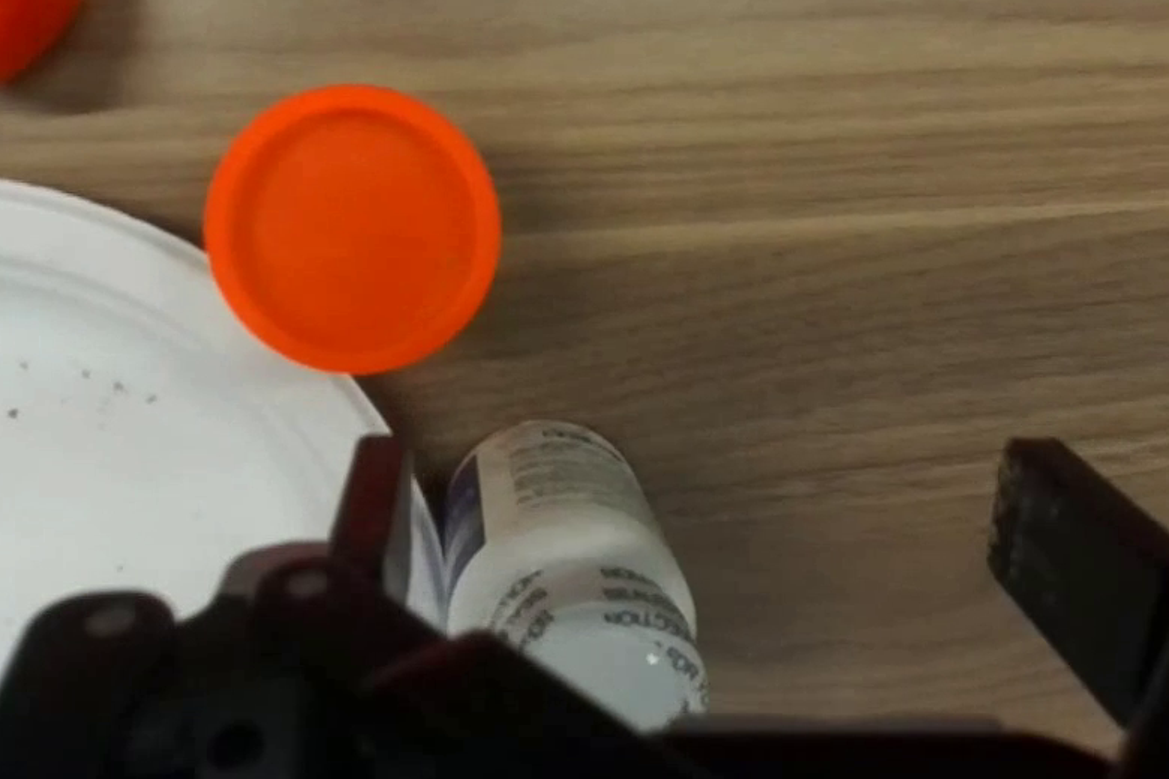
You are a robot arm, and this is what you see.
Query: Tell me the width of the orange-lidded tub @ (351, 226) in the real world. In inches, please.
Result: 2.0 inches
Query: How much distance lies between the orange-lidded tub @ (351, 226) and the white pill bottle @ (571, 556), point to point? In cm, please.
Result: 6.9 centimetres
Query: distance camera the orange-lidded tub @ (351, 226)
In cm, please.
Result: 19.2 centimetres
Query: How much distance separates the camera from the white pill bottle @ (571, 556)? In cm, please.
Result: 19.0 centimetres
